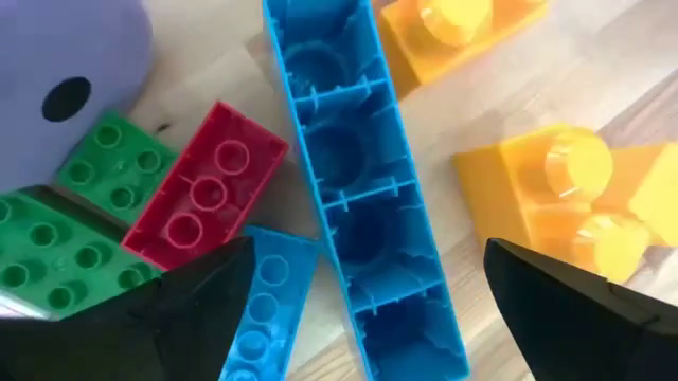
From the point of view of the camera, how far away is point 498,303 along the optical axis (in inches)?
3.92

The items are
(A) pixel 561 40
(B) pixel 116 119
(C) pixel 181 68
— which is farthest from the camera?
(A) pixel 561 40

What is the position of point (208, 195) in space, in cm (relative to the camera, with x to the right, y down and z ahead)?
(-5.0, 0.1, 13.1)

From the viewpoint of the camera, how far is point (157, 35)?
0.149m

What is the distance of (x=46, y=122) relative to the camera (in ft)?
0.341

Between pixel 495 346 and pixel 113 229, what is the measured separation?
0.182 meters

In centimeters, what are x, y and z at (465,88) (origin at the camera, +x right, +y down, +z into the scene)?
(6.4, -5.2, 17.3)

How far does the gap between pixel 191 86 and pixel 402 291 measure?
0.123 m

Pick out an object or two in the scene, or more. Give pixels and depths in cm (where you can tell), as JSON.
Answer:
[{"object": "long blue brick", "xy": [360, 212]}, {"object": "red brick", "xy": [207, 185], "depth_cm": 13.1}]

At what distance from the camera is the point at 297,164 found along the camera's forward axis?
15.7 cm

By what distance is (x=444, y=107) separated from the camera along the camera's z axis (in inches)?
6.72

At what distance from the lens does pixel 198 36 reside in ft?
0.498

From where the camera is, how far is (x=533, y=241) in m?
0.134

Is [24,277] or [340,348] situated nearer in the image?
[24,277]

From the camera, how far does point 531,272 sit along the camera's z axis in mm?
84

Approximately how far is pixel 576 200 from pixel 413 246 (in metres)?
0.064

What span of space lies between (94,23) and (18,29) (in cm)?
2.1
